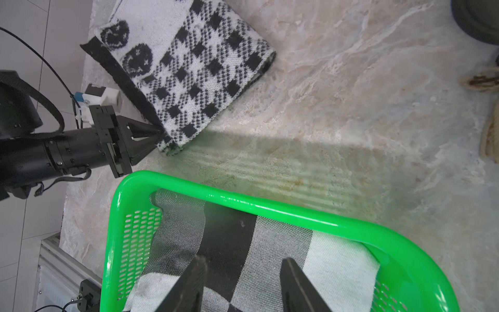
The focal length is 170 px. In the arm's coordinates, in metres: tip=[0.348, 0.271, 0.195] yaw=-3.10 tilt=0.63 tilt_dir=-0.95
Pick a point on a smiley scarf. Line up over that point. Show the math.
Smiley scarf: at (200, 73)
Going straight down, the gripper lands at: (277, 220)
Gap right in the picture ≈ -0.148 m
Gap up in the picture ≈ 0.202 m
Picture right, in the arm's axes = (cos(yaw), sin(yaw)) = (cos(-3.10), sin(-3.10)) = (-0.999, -0.042)
Picture up, in the arm's axes = (-sin(yaw), cos(yaw)) = (0.042, -0.999)
Move = gap right × picture right + gap up × picture up = -0.148 × (-0.999, -0.042) + 0.202 × (0.042, -0.999) = (0.156, -0.196) m
Goal = tip + move = (0.348, 0.271) + (0.156, -0.196) = (0.504, 0.075) m
Length of the move = √(0.156² + (-0.196)²) = 0.251 m
Lined up to begin with (within 0.02 m)? 0.251 ≥ 0.02, so no
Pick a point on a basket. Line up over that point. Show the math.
Basket: at (297, 214)
Going straight down, the gripper lands at: (277, 220)
Gap right in the picture ≈ 0.019 m
Gap up in the picture ≈ 0.007 m
Picture right, in the arm's axes = (cos(yaw), sin(yaw)) = (cos(-3.10), sin(-3.10)) = (-0.999, -0.042)
Picture up, in the arm's axes = (-sin(yaw), cos(yaw)) = (0.042, -0.999)
Move = gap right × picture right + gap up × picture up = 0.019 × (-0.999, -0.042) + 0.007 × (0.042, -0.999) = (-0.019, -0.008) m
Goal = tip + move = (0.348, 0.271) + (-0.019, -0.008) = (0.329, 0.263) m
Length of the move = √((-0.019)² + (-0.008)²) = 0.021 m
Lined up to begin with (within 0.02 m)? 0.021 ≥ 0.02, so no
